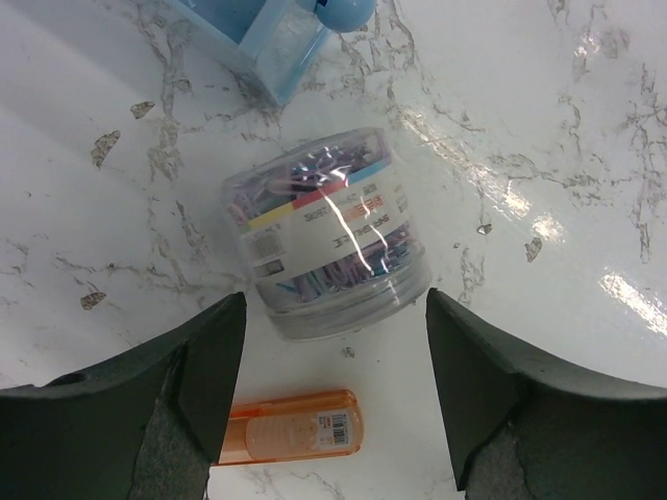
What depth would a depth sensor at the camera report for the spot at x=186, y=428? Round it. Don't use digits. nine centimetres
What depth would a depth sensor at the camera report for the spot at x=254, y=34? Round it. Don't use digits. nine centimetres
Need the farther of the spot at x=377, y=248 and the spot at x=132, y=424 from the camera. the spot at x=377, y=248
If I'm looking through this camera, how far away is the spot at x=78, y=113? Round it. Don't use digits. sixteen centimetres
Which is the closer of the two, the spot at x=264, y=153 or the spot at x=373, y=223? the spot at x=373, y=223
